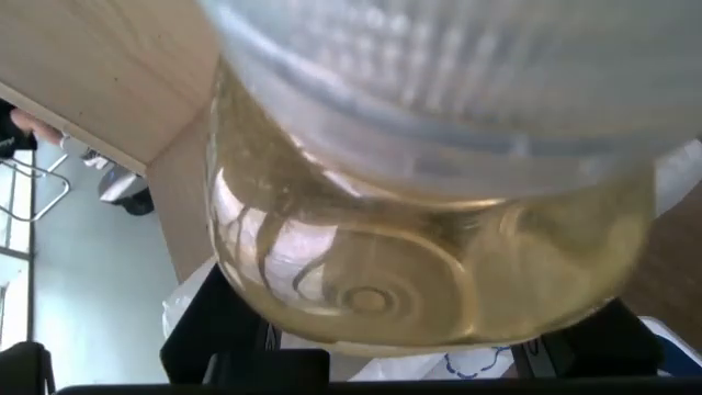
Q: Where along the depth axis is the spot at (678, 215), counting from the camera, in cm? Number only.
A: 19.1
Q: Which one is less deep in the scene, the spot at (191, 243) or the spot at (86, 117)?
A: spot at (191, 243)
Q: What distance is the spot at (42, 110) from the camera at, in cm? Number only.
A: 43.8
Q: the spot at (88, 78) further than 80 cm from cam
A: no
